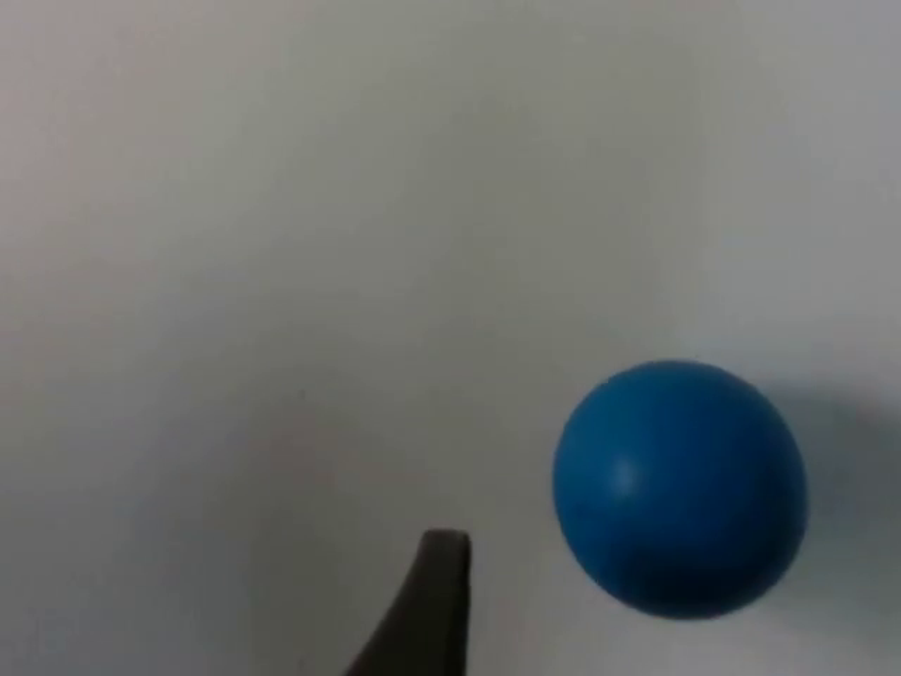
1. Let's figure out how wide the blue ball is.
4.2 centimeters
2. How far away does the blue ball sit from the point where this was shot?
13.8 centimeters
